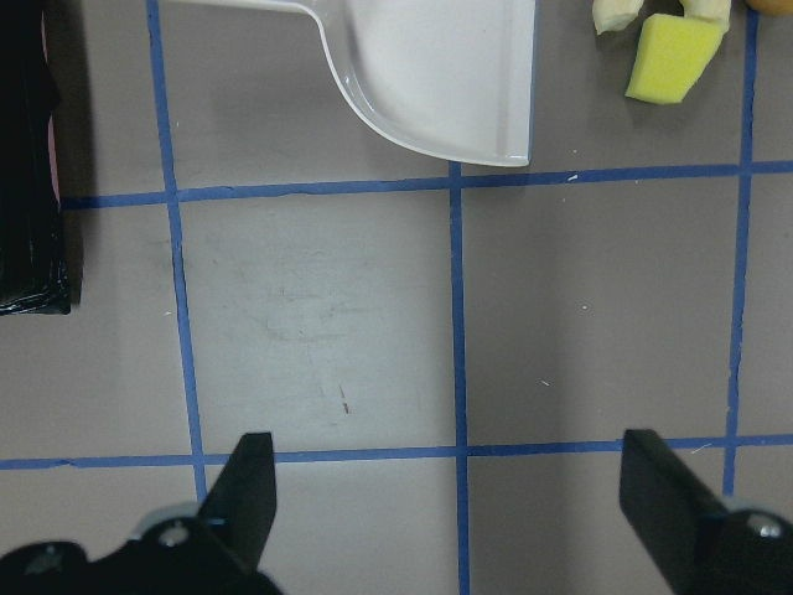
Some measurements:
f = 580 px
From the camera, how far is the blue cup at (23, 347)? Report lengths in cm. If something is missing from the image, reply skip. skip
If I'm looking through this camera, how far away is the dustpan at (446, 74)? Report lengths in cm. If something is missing from the image, reply skip. 46.5 centimetres
